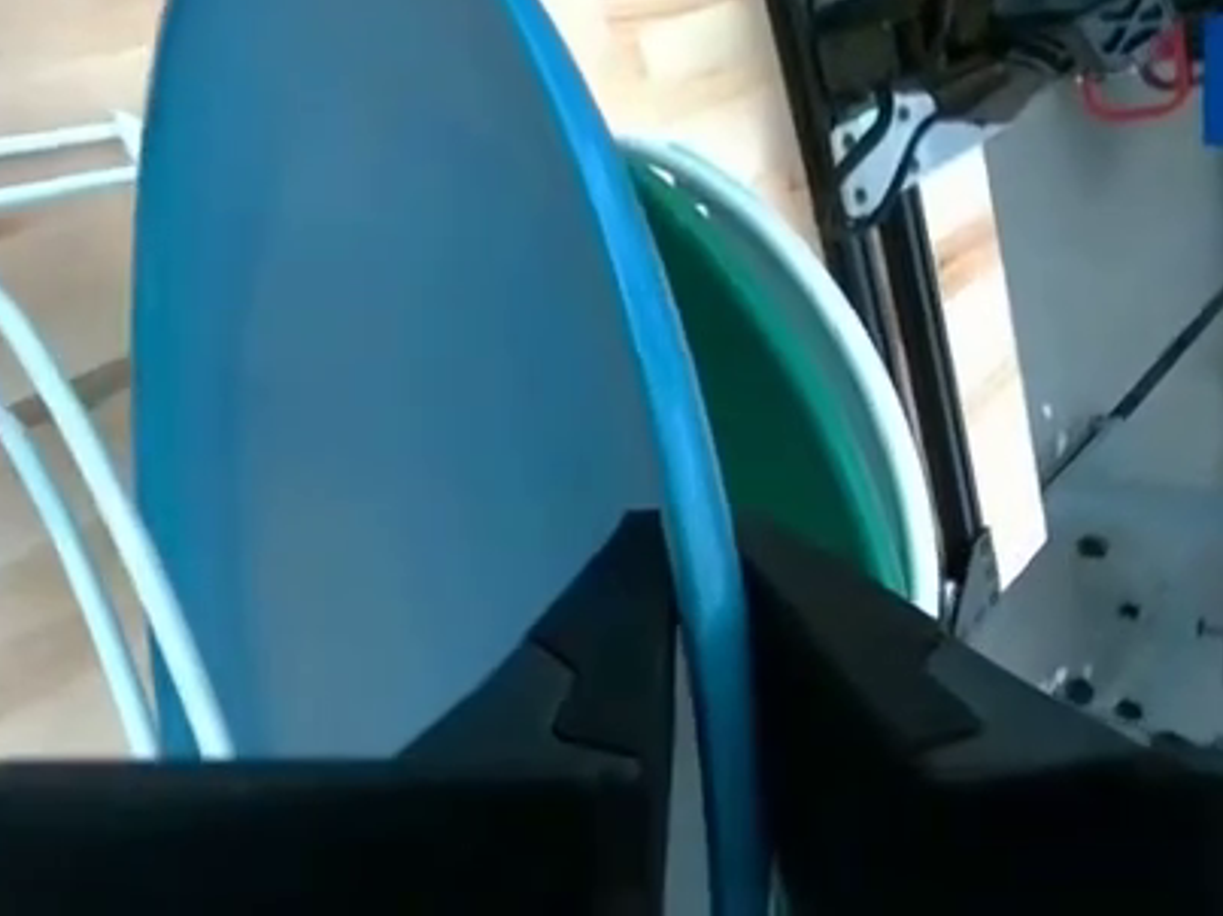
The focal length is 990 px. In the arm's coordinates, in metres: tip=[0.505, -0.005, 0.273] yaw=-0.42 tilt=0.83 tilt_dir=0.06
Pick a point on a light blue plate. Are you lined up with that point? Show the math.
Light blue plate: at (396, 341)
Spot straight below the gripper: (22, 426)
Error right in the image ≈ 0.008 m
Error up in the image ≈ 0.023 m
Image right, in the arm's axes = (cos(yaw), sin(yaw)) = (cos(-0.42), sin(-0.42)) = (0.913, -0.408)
Image up, in the arm's axes = (-sin(yaw), cos(yaw)) = (0.408, 0.913)
Move = error right × image right + error up × image up = 0.008 × (0.913, -0.408) + 0.023 × (0.408, 0.913) = (0.017, 0.018) m
Goal = tip + move = (0.505, -0.005) + (0.017, 0.018) = (0.522, 0.013) m
Length of the move = √(0.017² + 0.018²) = 0.025 m
Lined up (within 0.02 m)? 0.025 ≥ 0.02, so no
